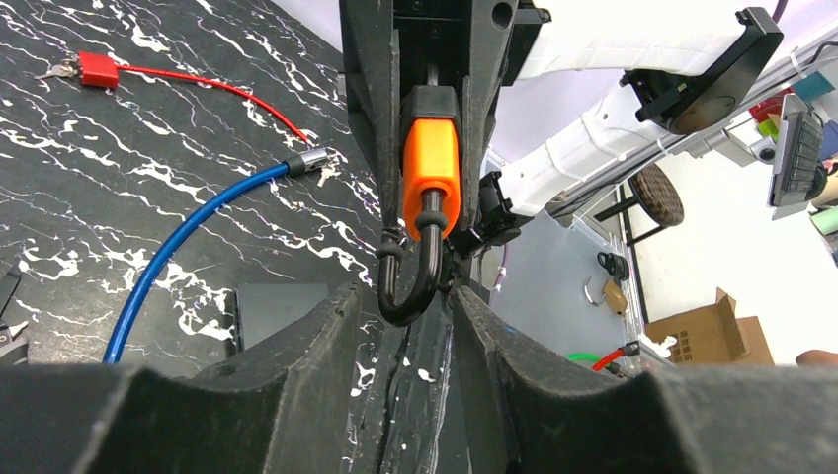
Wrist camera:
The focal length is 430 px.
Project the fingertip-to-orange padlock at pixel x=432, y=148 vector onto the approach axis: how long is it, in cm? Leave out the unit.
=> 3.5
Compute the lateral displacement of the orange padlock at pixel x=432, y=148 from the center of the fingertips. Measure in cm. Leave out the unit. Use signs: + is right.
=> +0.9
